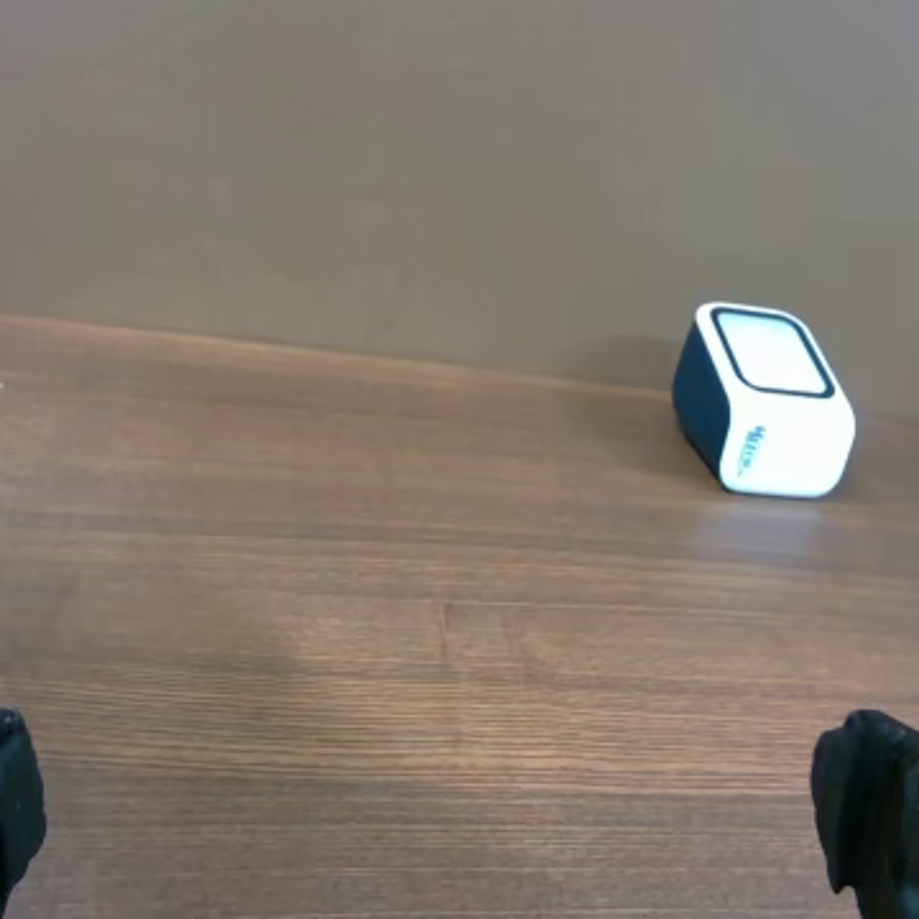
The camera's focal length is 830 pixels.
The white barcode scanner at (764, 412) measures 5 inches across.
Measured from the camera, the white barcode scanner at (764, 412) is 20 inches away.
